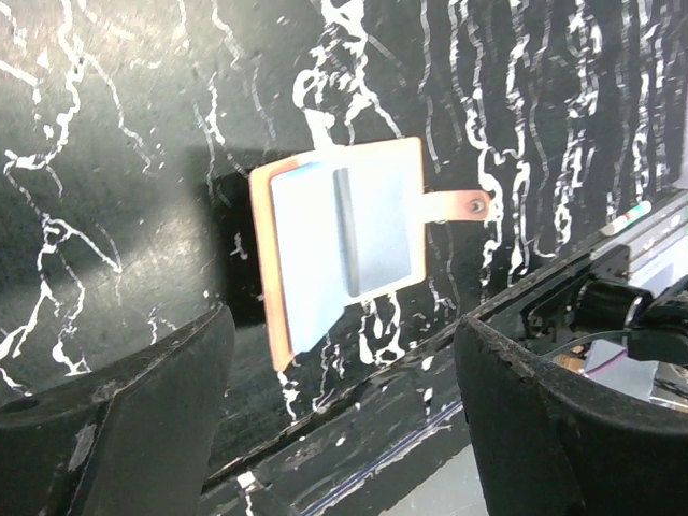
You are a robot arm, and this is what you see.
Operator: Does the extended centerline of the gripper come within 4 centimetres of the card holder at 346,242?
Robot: No
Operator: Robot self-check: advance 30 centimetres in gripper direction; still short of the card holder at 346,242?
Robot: No
